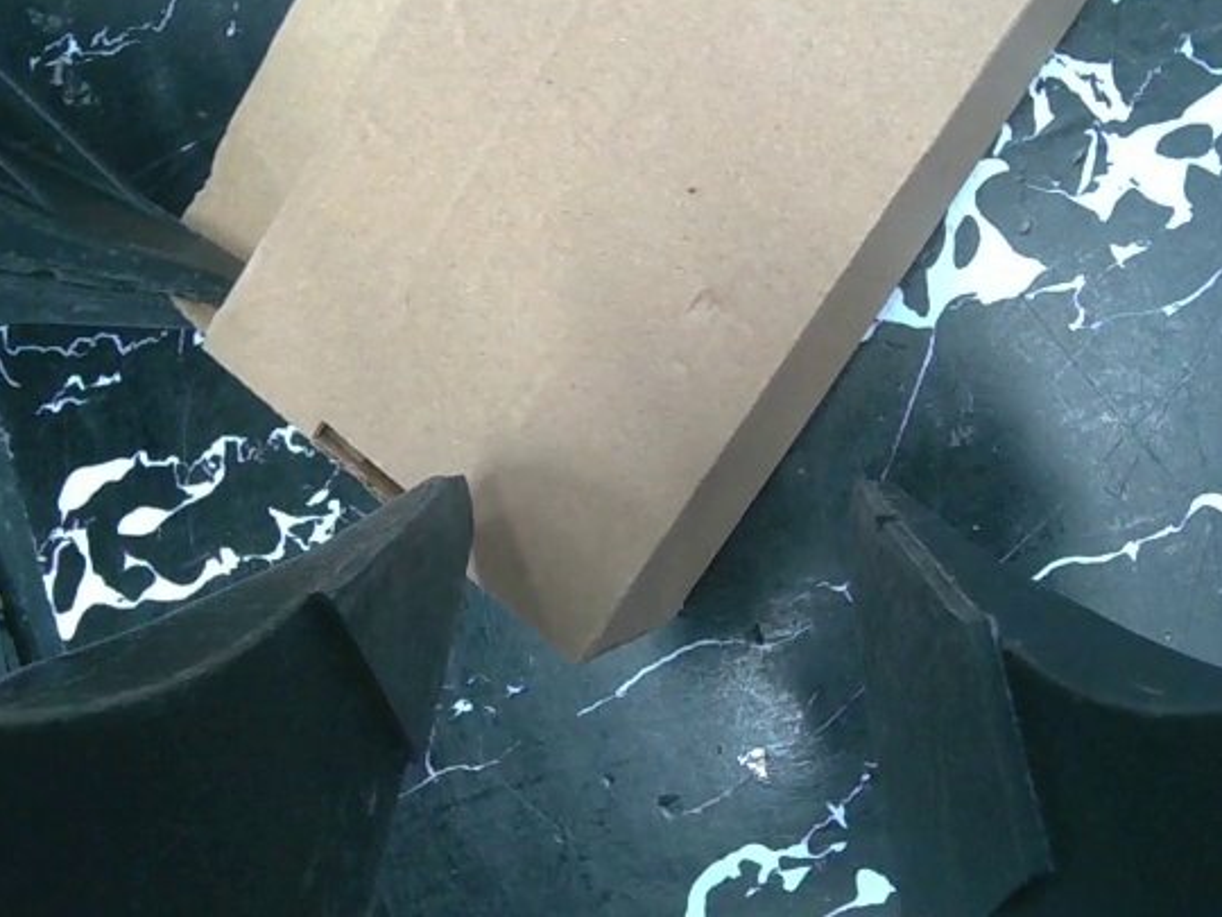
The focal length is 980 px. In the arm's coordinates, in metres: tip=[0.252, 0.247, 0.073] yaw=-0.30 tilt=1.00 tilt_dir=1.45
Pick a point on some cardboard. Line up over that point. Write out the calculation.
Cardboard: at (657, 55)
Where the gripper would land: (651, 499)
Error right in the image ~ 0.002 m
Error up in the image ~ 0.069 m
Image right, in the arm's axes = (cos(yaw), sin(yaw)) = (cos(-0.30), sin(-0.30)) = (0.955, -0.296)
Image up, in the arm's axes = (-sin(yaw), cos(yaw)) = (0.296, 0.955)
Move = error right * image right + error up * image up = 0.002 * (0.955, -0.296) + 0.069 * (0.296, 0.955) = (0.022, 0.065) m
New position = tip + move = (0.252, 0.247) + (0.022, 0.065) = (0.274, 0.312) m
Distance to move = sqrt(0.022**2 + 0.065**2) = 0.069 m
Lined up to begin with (within 0.02 m)? 0.069 >= 0.02, so no
